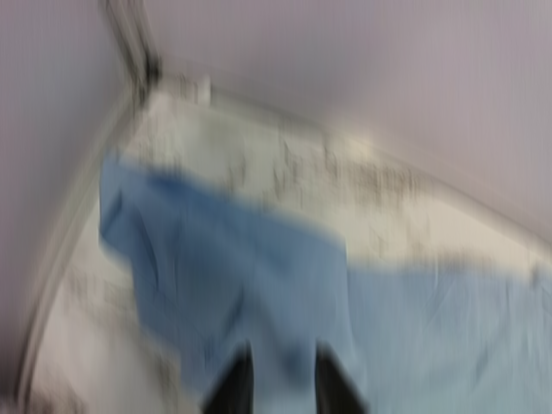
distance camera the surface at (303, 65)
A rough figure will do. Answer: 242 millimetres
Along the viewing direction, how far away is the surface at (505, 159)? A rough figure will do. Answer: 232 millimetres
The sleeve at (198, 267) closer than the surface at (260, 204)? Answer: yep
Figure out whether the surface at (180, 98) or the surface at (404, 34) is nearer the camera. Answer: the surface at (404, 34)
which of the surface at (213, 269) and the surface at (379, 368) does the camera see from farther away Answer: the surface at (379, 368)
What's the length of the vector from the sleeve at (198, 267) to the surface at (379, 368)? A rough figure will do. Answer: 174 millimetres
